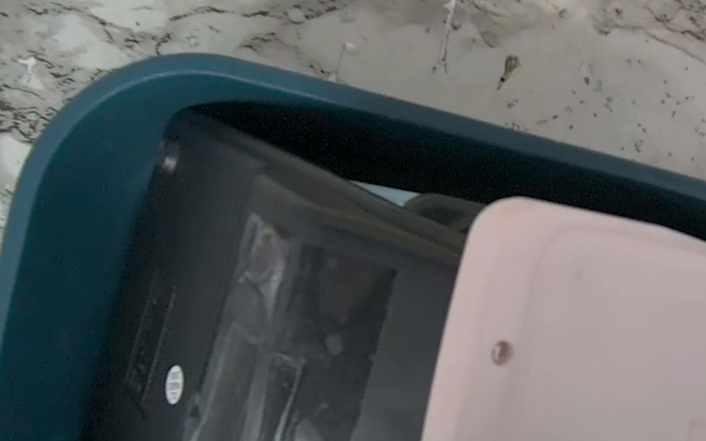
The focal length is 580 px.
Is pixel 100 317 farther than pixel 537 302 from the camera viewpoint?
Yes

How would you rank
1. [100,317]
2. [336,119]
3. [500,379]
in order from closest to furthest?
[500,379], [336,119], [100,317]

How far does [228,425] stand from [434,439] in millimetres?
46

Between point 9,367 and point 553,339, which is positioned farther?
point 9,367

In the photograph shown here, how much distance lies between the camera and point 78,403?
202mm

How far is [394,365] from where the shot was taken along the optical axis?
114 mm

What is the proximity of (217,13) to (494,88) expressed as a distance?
10.9 cm

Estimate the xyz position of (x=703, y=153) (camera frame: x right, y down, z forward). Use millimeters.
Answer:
(144, -27, 215)

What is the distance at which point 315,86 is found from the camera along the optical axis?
0.178 metres

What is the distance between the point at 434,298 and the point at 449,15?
15.6cm

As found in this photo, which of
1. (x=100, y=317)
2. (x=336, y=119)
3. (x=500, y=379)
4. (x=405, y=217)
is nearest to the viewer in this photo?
(x=500, y=379)

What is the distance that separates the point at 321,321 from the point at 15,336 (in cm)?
11.1

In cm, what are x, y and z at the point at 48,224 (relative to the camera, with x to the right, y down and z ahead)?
(-8.0, 0.3, 19.2)

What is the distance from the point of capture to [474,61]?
235 millimetres

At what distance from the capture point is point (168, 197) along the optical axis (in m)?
0.189

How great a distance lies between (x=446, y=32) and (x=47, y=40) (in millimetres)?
149

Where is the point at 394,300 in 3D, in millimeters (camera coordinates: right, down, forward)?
(9, 15, 114)

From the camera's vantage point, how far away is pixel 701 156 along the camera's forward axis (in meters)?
0.215

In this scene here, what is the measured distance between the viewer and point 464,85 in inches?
9.24

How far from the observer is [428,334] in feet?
0.370

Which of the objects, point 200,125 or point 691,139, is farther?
point 691,139

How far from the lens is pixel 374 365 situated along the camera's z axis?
4.54 inches

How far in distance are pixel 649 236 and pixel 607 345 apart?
0.067ft
